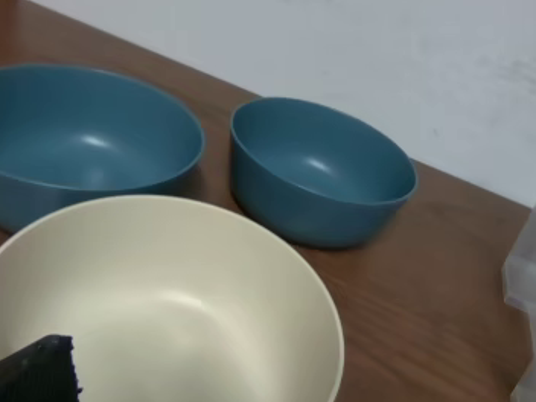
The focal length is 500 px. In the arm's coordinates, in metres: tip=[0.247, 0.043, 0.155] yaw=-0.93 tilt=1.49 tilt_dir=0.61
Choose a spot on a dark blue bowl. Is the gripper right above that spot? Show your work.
Dark blue bowl: at (66, 136)
Where the gripper would land: below the image
Offset right in the image ≈ -0.150 m
Offset up in the image ≈ 0.300 m
Image right, in the arm's axes = (cos(yaw), sin(yaw)) = (cos(-0.93), sin(-0.93)) = (0.598, -0.802)
Image up, in the arm's axes = (-sin(yaw), cos(yaw)) = (0.802, 0.598)
Move = offset right × image right + offset up × image up = -0.150 × (0.598, -0.802) + 0.300 × (0.802, 0.598) = (0.151, 0.300) m
Target = tip + move = (0.247, 0.043) + (0.151, 0.300) = (0.398, 0.343) m
Length of the move = √(0.151² + 0.300²) = 0.336 m
Lined up (within 0.02 m)? 0.336 ≥ 0.02, so no
